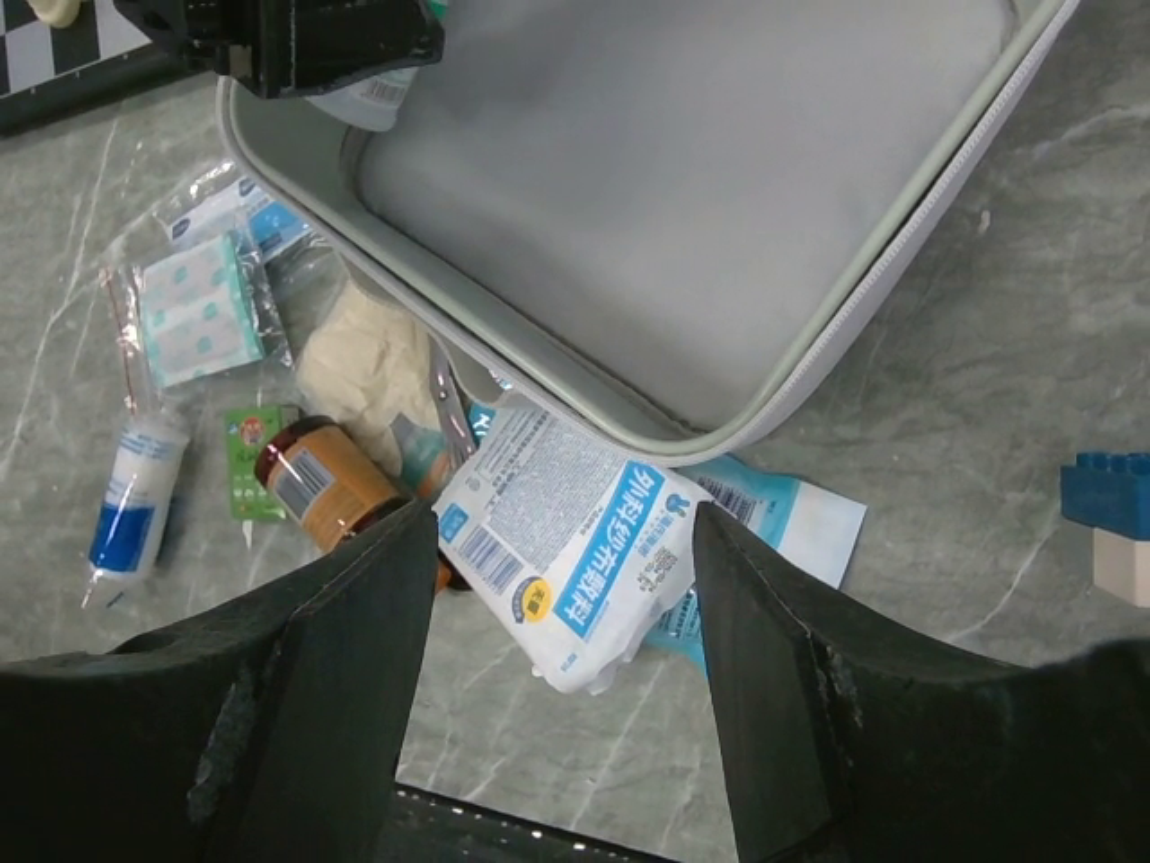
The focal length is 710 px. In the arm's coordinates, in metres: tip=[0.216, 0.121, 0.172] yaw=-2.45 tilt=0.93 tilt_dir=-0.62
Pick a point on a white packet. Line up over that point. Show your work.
White packet: pixel (568, 534)
Going straight down, the gripper lands at: (703, 477)
Gap right in the image ≈ -0.050 m
Gap up in the image ≈ -0.023 m
Image right, in the arm's axes = (cos(yaw), sin(yaw)) = (cos(-2.45), sin(-2.45)) = (-0.770, -0.638)
Image up, in the arm's axes = (-sin(yaw), cos(yaw)) = (0.638, -0.770)
Move = gap right × image right + gap up × image up = -0.050 × (-0.770, -0.638) + (-0.023) × (0.638, -0.770) = (0.024, 0.050) m
Goal = tip + move = (0.216, 0.121) + (0.024, 0.050) = (0.240, 0.171) m
Length of the move = √(0.024² + 0.050²) = 0.055 m
Already lined up (within 0.02 m)? 0.055 ≥ 0.02, so no
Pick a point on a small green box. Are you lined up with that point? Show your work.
Small green box: pixel (254, 427)
Going straight down, the gripper lands at: (703, 477)
Gap right in the image ≈ -0.225 m
Gap up in the image ≈ 0.021 m
Image right, in the arm's axes = (cos(yaw), sin(yaw)) = (cos(-2.45), sin(-2.45)) = (-0.770, -0.638)
Image up, in the arm's axes = (-sin(yaw), cos(yaw)) = (0.638, -0.770)
Move = gap right × image right + gap up × image up = -0.225 × (-0.770, -0.638) + 0.021 × (0.638, -0.770) = (0.187, 0.127) m
Goal = tip + move = (0.216, 0.121) + (0.187, 0.127) = (0.403, 0.248) m
Length of the move = √(0.187² + 0.127²) = 0.226 m
Lined up (within 0.02 m)? 0.226 ≥ 0.02, so no
